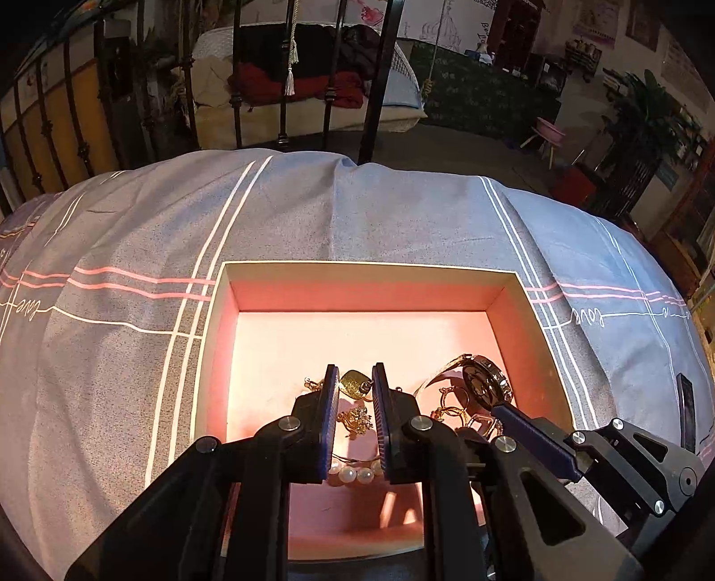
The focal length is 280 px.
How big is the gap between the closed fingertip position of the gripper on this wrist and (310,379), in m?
0.043

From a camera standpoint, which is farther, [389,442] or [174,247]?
[174,247]

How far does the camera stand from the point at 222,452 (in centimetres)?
6.5

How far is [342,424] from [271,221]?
6.96 inches

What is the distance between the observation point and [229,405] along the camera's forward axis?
0.142 m

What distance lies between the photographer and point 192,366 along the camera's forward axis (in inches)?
5.83

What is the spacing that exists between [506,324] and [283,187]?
0.792ft

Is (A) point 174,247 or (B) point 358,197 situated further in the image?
(B) point 358,197

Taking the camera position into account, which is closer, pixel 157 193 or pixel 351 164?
pixel 157 193

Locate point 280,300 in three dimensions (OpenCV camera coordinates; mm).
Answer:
(-49, 0, 174)

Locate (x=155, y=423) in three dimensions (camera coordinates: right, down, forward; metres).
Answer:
(-0.121, 0.074, 0.120)

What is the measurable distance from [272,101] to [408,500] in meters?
1.224

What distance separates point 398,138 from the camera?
158.2cm

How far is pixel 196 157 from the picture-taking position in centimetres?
26.3

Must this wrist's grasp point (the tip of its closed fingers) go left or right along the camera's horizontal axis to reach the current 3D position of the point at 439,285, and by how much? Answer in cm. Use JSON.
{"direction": "right", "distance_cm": 5.6}

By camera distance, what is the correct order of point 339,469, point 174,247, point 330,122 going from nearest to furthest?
point 339,469
point 174,247
point 330,122

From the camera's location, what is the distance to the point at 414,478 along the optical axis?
0.213 ft

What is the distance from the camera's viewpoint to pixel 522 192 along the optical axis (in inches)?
13.89

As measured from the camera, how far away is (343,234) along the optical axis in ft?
0.756

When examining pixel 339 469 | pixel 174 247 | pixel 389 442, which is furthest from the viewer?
pixel 174 247

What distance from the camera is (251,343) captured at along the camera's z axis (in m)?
0.168

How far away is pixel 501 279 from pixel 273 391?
0.561 ft

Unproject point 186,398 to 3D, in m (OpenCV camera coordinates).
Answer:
(-0.103, 0.059, 0.135)

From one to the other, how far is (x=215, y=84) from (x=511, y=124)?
251.1 centimetres

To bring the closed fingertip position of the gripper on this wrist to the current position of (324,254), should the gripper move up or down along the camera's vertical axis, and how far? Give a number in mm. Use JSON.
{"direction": "up", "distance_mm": 72}

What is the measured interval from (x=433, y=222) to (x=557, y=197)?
1974mm

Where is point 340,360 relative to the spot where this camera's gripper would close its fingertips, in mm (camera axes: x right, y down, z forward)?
(-10, 3, 40)
